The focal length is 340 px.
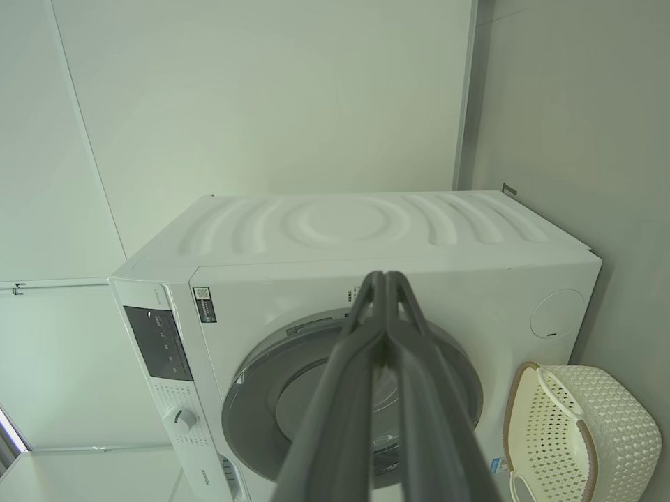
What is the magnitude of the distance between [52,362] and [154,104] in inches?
37.91

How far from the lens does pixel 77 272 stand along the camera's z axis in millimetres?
1113

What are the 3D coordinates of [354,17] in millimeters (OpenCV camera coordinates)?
(48, -593, 863)

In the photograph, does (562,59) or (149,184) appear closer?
(562,59)

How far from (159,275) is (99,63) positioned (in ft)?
2.32

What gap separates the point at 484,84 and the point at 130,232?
1.15 m

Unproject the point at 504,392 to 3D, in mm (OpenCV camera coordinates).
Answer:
(327, 275, 637)

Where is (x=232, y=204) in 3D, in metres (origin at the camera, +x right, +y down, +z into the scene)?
(-0.209, -0.095, 0.731)

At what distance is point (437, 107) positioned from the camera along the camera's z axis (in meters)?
0.97

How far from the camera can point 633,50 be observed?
0.48m

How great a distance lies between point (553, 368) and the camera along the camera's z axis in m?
0.53

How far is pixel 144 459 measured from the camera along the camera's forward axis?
4.602 feet

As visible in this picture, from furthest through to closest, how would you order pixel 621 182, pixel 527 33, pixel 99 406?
pixel 99 406, pixel 527 33, pixel 621 182

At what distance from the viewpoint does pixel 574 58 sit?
61.7 centimetres

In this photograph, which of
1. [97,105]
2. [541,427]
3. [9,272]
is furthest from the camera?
[9,272]

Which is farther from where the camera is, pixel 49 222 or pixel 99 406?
pixel 99 406

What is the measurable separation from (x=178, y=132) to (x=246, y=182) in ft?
0.70

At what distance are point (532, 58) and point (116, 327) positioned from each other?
1445mm

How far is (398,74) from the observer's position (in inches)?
36.58

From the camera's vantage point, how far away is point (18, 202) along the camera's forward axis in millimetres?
1011

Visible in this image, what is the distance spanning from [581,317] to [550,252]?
13.9 cm

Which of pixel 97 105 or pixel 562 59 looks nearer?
pixel 562 59

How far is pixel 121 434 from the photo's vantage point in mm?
1407
